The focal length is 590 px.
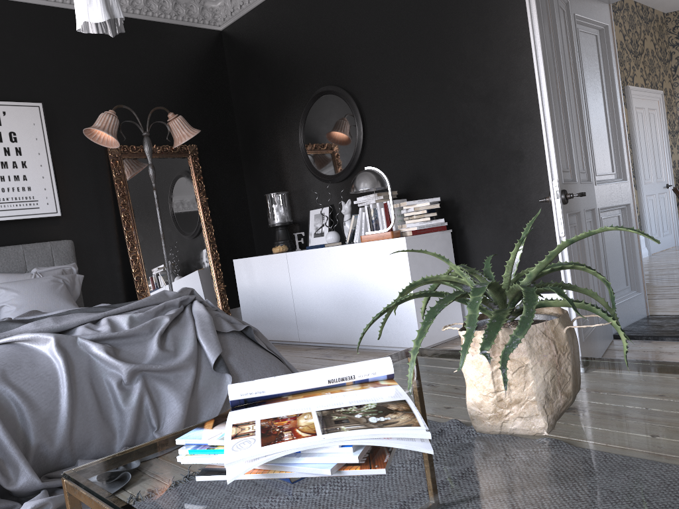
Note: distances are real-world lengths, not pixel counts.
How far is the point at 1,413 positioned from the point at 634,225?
4.24 meters

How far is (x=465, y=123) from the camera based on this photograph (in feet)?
15.0

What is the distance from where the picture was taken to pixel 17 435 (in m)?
2.64

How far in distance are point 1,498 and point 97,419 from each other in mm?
495

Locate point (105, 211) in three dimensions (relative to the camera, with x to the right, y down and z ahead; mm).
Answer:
(-2313, -545, 5802)

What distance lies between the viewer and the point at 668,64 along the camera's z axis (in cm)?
995

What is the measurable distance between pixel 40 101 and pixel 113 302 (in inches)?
78.2

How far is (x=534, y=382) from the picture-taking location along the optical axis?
991mm

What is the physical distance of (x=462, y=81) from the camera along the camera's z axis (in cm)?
455

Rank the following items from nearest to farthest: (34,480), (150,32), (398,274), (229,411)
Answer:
(229,411) < (34,480) < (398,274) < (150,32)

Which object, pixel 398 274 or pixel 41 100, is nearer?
pixel 398 274

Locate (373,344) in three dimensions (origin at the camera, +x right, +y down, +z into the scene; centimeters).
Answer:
(28, 64, 475)

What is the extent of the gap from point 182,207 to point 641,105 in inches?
279

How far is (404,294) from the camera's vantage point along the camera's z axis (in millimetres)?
1187

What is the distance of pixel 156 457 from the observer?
3.92ft

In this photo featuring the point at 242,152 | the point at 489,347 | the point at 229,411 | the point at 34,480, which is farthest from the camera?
the point at 242,152

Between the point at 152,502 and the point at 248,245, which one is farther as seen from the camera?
the point at 248,245

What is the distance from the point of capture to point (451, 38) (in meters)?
4.57

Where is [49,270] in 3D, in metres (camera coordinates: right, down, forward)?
(-2.58, 0.04, 5.22)

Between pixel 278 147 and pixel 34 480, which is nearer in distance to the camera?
pixel 34 480

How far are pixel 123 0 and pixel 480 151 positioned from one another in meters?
4.06

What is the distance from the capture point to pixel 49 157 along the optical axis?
544cm

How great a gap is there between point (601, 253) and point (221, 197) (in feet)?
13.9
